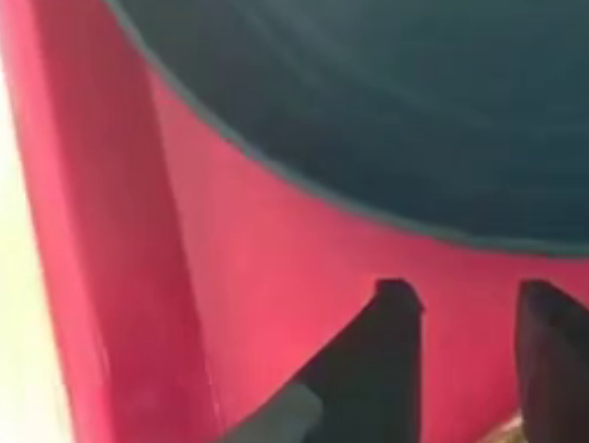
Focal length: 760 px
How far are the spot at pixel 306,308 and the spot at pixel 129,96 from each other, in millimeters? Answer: 58 millimeters
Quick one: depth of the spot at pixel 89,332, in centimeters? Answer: 15.1 centimeters
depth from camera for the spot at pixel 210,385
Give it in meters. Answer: 0.168 meters
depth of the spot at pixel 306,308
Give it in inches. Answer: 6.4 inches
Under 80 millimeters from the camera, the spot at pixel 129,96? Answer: No
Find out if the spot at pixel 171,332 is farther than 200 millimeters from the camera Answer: No
